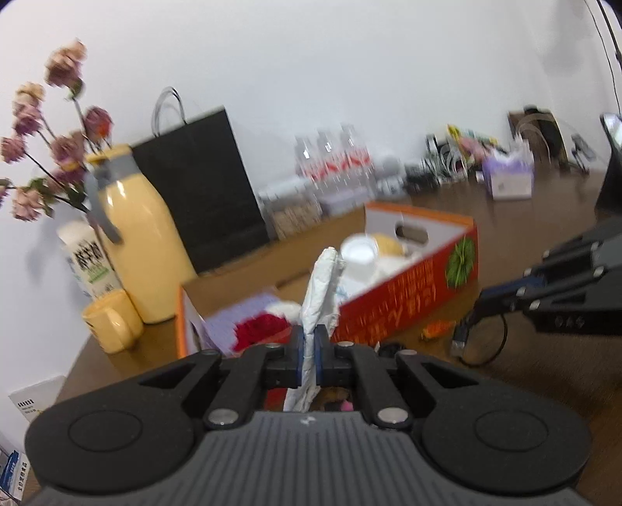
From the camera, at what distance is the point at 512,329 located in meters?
0.222

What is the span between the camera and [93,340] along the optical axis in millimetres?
462

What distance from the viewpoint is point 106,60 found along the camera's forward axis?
0.470 meters

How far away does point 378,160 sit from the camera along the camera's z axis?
726mm

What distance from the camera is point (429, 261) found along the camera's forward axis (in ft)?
0.857

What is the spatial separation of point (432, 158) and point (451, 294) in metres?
0.642

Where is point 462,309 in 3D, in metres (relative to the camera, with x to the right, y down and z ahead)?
(0.163, 0.052, 0.276)

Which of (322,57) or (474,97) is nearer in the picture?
(322,57)

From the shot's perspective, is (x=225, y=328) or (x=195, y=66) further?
(x=195, y=66)

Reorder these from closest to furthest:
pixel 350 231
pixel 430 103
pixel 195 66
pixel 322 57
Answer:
pixel 350 231, pixel 195 66, pixel 322 57, pixel 430 103

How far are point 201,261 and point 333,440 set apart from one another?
59.9 cm

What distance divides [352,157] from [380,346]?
1.875ft

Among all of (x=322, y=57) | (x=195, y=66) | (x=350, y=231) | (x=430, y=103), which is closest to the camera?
(x=350, y=231)

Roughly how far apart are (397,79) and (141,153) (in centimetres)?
72.9

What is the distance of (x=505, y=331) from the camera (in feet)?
0.731

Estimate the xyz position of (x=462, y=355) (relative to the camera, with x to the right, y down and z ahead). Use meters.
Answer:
(0.136, 0.084, 0.221)

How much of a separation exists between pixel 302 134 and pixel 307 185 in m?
0.195

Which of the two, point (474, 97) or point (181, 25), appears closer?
point (181, 25)

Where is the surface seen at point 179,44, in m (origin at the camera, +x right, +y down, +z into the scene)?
(-0.325, -0.542, 0.525)

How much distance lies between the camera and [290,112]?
67.2 centimetres

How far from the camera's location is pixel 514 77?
0.849m

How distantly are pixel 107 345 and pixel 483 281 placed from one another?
570 millimetres

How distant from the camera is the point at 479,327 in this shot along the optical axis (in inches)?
9.55
